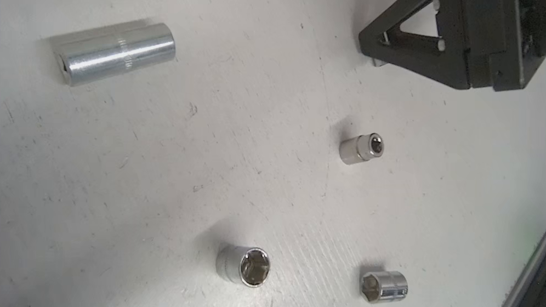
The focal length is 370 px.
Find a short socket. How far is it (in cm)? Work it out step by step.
Pixel: (358, 148)
Edge pixels: (339, 155), (382, 142)
Span in pixels = sqrt((382 - 339)**2 + (155 - 142)**2) = 45 px
Physical span ~ 2.7 cm
Depth = focal length * physical span / span in pixels = 370 * 2.7 / 45 = 22.2 cm
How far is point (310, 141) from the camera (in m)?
0.224
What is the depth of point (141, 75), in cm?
17.5
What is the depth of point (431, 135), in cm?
28.9
